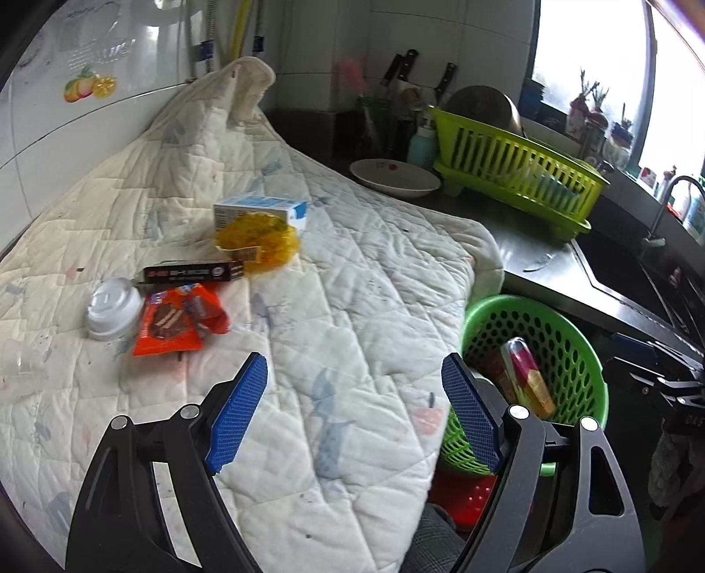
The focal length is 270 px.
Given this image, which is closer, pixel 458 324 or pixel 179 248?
pixel 458 324

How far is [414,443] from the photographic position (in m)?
0.18

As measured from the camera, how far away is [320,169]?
0.46 metres

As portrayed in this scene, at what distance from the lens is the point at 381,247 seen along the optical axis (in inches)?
13.64

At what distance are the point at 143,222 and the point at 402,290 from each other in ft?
1.24

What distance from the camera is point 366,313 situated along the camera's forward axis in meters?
0.26

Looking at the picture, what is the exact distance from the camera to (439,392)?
20.9 centimetres

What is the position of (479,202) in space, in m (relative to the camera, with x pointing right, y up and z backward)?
(0.278, 0.184, -0.545)

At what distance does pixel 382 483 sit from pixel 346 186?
0.43 meters

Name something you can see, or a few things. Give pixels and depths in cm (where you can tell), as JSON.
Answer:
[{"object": "crumpled orange foil snack wrapper", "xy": [176, 324], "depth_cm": 19.7}, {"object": "white quilted cloth", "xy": [353, 282], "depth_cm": 29.1}, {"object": "crinkled yellow mesh bag", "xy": [259, 240]}, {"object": "small white-and-blue cardboard box", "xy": [260, 206], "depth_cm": 29.7}, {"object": "flat black rectangular carton", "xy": [193, 272], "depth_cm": 23.5}, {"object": "white plastic cup lid", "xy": [112, 311]}]

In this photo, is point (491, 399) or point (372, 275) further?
point (372, 275)

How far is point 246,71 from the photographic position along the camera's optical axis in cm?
30.3

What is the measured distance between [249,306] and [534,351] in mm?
446

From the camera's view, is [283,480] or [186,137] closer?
[283,480]

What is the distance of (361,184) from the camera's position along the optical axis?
47.3 cm

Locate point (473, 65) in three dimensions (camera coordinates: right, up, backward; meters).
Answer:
(0.346, 0.636, -0.539)

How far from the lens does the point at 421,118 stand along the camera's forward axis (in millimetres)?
561

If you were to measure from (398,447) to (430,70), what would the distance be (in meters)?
0.89
